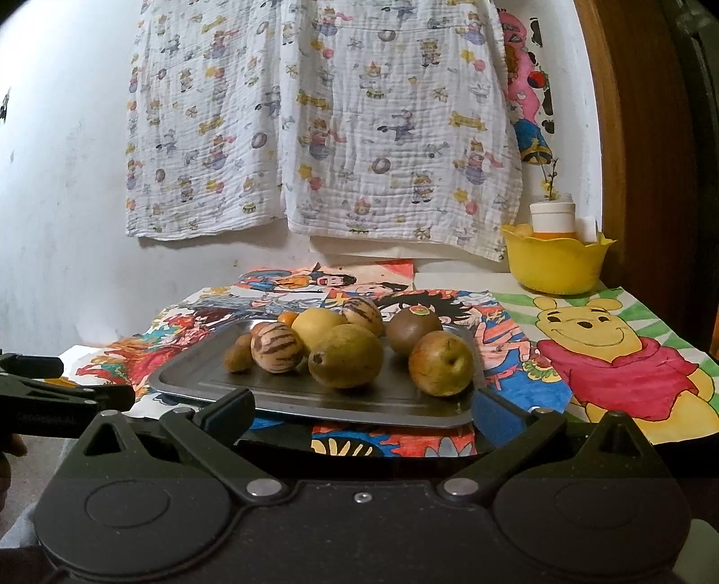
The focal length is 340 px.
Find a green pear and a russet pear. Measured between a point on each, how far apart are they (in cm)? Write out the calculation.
Green pear: pixel (346, 362), depth ≈ 25.4 cm
Russet pear: pixel (441, 364), depth ≈ 23.4 cm
Difference across the image ≈ 6.8 cm
Depth difference = 25.4 − 23.4 = 2.0 cm
Straight-line distance = √(difference across the image² + depth difference²) = √(6.8² + 2.0²) = 7.1 cm
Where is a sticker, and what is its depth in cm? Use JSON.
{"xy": [418, 310], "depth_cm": 32.8}
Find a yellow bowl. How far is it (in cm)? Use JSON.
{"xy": [557, 258], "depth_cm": 44.3}
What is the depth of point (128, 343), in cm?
37.6
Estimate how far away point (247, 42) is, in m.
0.555
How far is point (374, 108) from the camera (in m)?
0.568
